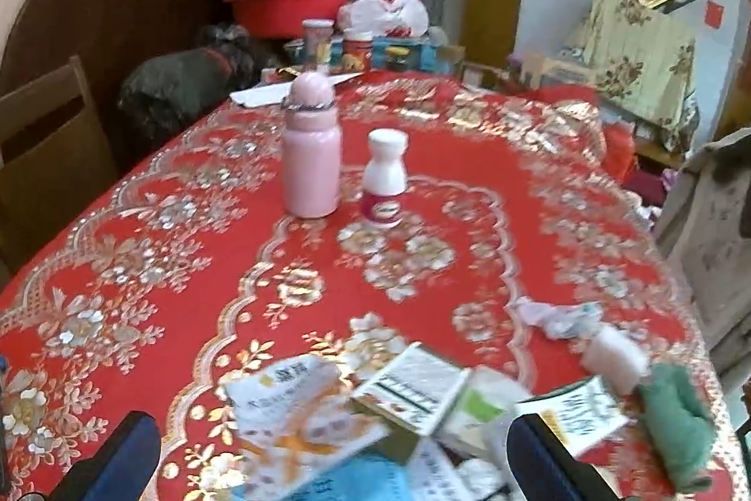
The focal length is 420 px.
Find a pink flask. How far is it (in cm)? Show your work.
Pixel: (310, 145)
Opposite edges: (281, 143), (342, 143)
Size in pixels = 342 − 281 = 61 px
Actual size ≈ 6.5 cm
Depth = focal length × actual size ÷ size in pixels = 420 × 6.5 ÷ 61 = 44.8 cm
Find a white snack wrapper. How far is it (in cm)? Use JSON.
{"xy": [302, 428], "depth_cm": 21.9}
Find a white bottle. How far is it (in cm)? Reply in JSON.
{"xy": [384, 177], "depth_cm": 43.2}
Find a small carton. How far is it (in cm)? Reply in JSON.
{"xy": [410, 394], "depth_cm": 25.0}
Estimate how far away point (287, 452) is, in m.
0.218
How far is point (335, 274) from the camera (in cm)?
41.2
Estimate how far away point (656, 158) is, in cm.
210.4
